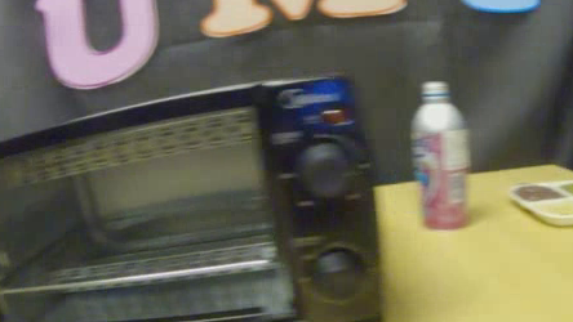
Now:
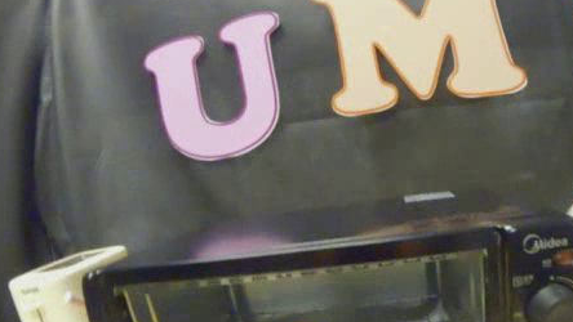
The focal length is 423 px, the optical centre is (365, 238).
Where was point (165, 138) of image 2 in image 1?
[49, 71]
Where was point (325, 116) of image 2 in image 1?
[199, 39]
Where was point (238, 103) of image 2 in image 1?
[118, 33]
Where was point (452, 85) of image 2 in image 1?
[324, 6]
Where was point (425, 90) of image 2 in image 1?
[297, 11]
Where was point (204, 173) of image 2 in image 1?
[86, 103]
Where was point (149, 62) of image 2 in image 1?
[40, 2]
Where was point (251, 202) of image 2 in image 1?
hidden
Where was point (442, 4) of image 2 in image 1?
out of view
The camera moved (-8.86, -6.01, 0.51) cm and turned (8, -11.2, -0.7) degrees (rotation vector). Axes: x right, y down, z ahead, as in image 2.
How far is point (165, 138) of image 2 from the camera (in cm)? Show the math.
Match in image 1: (49, 71)
Lens distortion: too large to triangulate
Depth by eye ≈ 74.7 cm
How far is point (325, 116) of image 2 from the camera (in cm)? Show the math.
Match in image 1: (199, 39)
Lens distortion: too large to triangulate
Depth by eye ≈ 70.1 cm
